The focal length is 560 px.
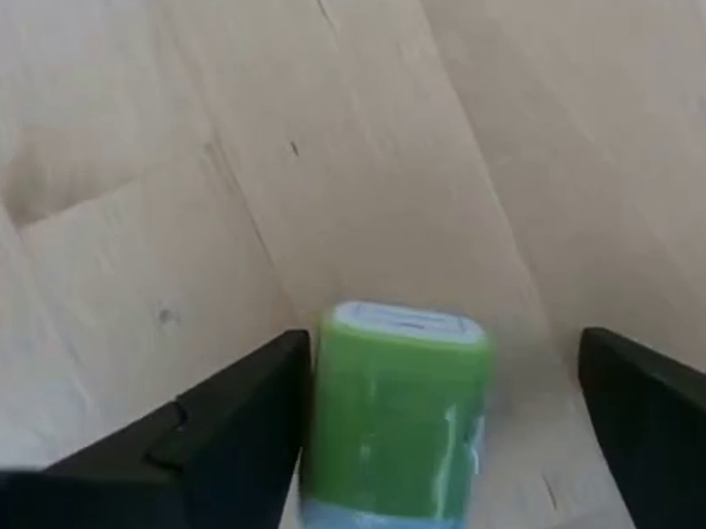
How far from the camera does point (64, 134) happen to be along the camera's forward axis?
11.6 cm

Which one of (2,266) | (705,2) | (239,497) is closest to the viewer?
(239,497)

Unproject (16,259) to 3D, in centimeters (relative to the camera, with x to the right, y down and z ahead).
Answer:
(-6.9, -0.1, 12.0)

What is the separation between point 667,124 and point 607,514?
78mm

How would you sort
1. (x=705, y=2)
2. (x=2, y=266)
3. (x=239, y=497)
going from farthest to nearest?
(x=2, y=266) > (x=705, y=2) > (x=239, y=497)

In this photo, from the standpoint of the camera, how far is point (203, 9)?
0.109m

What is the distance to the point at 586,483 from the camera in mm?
108

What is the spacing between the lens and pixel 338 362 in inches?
3.44

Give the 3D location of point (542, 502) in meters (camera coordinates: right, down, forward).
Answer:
(0.038, 0.048, 0.109)

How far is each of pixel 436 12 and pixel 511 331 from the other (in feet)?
0.205

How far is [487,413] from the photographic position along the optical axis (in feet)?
0.358

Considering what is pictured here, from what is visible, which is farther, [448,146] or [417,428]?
[448,146]

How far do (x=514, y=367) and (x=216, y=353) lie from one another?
0.060m

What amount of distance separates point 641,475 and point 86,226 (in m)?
0.112

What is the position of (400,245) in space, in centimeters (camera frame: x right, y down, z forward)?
(0.9, -0.4, 10.8)

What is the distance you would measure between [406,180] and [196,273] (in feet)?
0.152

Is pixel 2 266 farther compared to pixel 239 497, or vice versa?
pixel 2 266

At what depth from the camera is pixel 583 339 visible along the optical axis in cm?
10.3

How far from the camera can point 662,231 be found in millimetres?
101

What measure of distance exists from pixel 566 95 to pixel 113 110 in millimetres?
88

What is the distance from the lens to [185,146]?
112 millimetres

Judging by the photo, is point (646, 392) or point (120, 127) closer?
point (646, 392)

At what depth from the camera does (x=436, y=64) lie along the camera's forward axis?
0.104 meters
